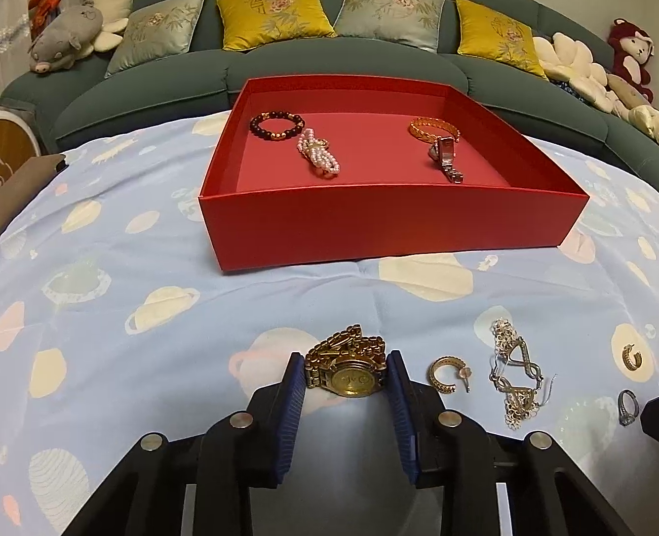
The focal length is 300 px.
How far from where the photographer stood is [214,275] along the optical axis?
159 mm

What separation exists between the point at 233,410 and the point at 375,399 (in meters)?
0.059

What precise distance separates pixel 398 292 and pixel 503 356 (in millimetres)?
63

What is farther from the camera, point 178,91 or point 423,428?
point 178,91

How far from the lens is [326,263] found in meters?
0.165

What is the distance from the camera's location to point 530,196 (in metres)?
0.144

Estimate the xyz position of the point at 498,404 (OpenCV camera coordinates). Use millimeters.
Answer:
(75, 60, 112)

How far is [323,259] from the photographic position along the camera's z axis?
0.533 feet

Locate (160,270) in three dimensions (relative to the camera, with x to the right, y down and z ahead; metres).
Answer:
(-0.100, 0.000, 0.162)

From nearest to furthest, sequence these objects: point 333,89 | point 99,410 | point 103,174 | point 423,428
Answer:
point 423,428, point 99,410, point 103,174, point 333,89

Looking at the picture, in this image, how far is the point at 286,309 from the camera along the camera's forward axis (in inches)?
5.69

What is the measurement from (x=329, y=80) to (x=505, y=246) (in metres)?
0.252

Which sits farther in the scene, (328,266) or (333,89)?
(333,89)

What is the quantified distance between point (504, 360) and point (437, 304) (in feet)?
0.148

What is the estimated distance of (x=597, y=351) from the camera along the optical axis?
0.126 m

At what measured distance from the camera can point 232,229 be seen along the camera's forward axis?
0.137 m

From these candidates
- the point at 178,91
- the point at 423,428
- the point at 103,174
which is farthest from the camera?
the point at 178,91

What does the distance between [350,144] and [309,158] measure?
52 mm

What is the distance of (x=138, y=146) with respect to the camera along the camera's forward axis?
0.283 meters

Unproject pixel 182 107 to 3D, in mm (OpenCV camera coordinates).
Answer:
(-427, -467, 725)

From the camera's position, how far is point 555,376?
11.9 cm

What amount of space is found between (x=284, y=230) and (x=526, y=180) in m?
0.208
